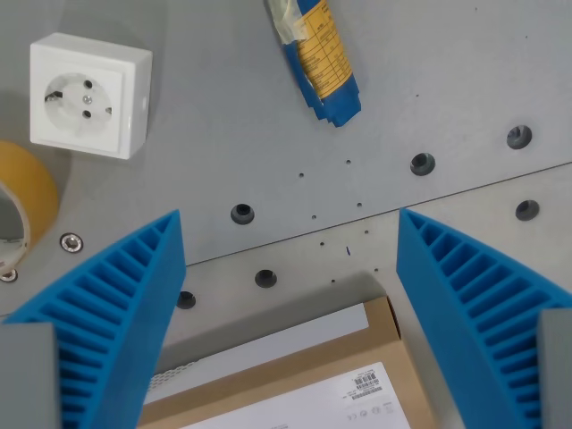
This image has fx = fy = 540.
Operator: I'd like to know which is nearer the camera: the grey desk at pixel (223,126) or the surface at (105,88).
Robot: surface at (105,88)
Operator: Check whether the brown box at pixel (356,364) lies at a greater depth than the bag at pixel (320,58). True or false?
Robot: True.
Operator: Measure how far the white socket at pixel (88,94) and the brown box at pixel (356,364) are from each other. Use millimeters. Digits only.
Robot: 262
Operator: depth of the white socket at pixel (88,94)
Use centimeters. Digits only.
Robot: 34.2
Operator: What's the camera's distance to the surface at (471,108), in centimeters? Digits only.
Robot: 38.5
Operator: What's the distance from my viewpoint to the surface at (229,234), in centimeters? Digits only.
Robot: 42.5
